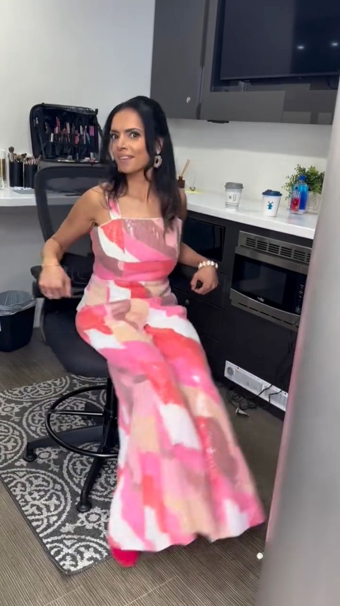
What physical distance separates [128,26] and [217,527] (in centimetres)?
250

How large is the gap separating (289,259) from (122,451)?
98cm

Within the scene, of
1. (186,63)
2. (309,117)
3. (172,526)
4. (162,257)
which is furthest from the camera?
(186,63)

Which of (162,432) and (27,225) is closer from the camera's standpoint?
(162,432)

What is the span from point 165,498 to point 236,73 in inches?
71.7

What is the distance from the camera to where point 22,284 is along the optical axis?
2732 millimetres

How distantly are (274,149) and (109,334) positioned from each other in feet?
4.63

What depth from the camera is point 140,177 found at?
4.90 feet

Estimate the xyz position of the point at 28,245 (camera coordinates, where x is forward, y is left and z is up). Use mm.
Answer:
(2695, 769, 314)

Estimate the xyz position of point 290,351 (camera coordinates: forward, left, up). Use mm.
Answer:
(1928, -469, -190)

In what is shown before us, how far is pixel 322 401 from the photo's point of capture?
679 millimetres

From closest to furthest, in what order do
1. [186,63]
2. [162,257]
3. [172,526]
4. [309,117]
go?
[172,526] < [162,257] < [309,117] < [186,63]

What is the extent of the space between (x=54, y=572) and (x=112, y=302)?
730 millimetres

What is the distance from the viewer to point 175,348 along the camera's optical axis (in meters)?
1.38

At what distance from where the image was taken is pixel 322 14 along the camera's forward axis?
1838 millimetres

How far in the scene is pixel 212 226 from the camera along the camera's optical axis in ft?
7.05

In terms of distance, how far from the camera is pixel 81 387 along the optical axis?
2191 millimetres

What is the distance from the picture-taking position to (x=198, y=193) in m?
2.58

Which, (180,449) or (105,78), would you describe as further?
(105,78)

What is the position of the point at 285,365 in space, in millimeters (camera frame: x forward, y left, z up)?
(1960, -457, -248)

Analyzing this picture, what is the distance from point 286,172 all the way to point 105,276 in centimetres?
121

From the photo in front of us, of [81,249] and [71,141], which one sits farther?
[71,141]

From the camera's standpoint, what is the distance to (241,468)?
1347 mm
